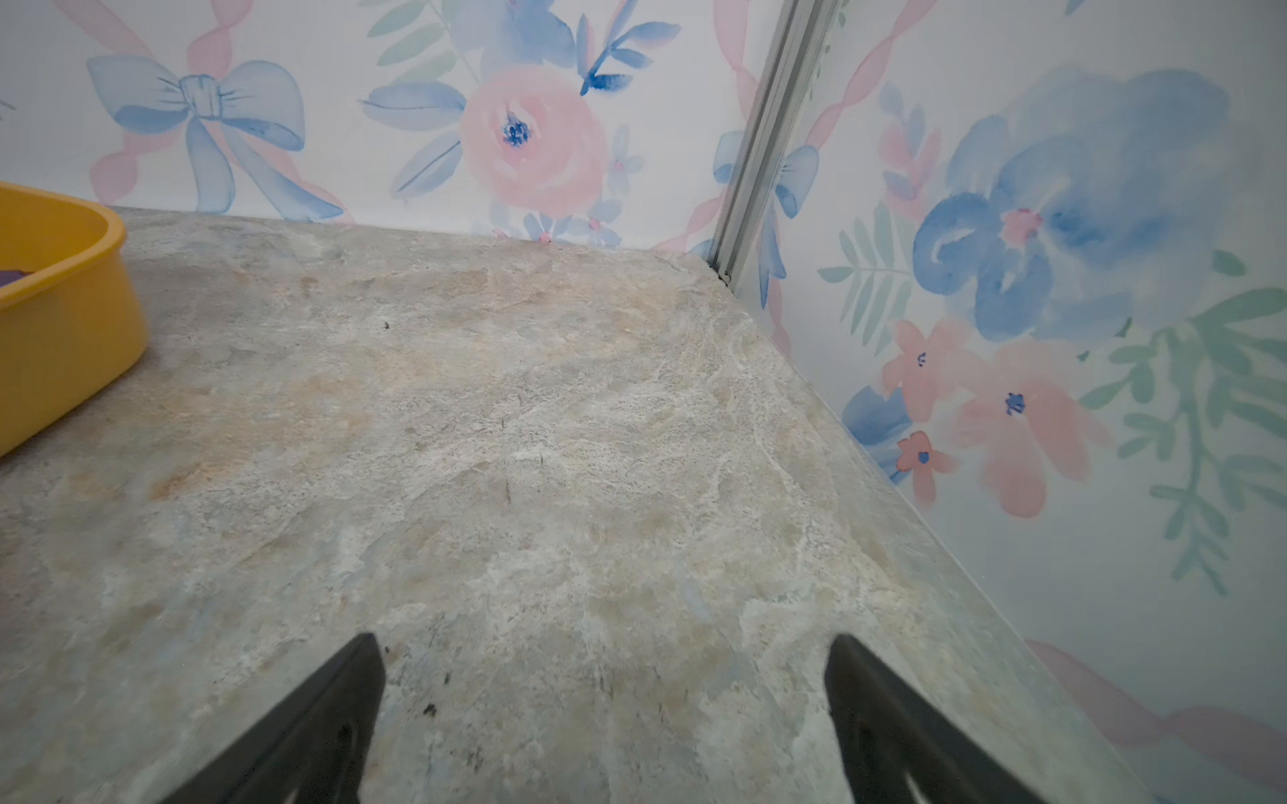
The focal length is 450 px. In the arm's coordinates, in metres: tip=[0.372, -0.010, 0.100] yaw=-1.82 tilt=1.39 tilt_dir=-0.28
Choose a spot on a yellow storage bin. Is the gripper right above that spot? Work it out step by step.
Yellow storage bin: at (87, 333)
Spot straight below the gripper: (571, 801)
Offset right in the image ≈ -0.248 m
Offset up in the image ≈ 0.141 m
Image right, in the arm's axes = (cos(yaw), sin(yaw)) = (cos(-1.82), sin(-1.82)) = (-0.247, -0.969)
Image up, in the arm's axes = (-sin(yaw), cos(yaw)) = (0.969, -0.247)
Move = offset right * image right + offset up * image up = -0.248 * (-0.247, -0.969) + 0.141 * (0.969, -0.247) = (0.198, 0.205) m
New position = tip + move = (0.372, -0.010) + (0.198, 0.205) = (0.570, 0.195) m
Distance to move = sqrt(0.198^2 + 0.205^2) = 0.285 m
Lined up (within 0.02 m)? 0.285 >= 0.02, so no
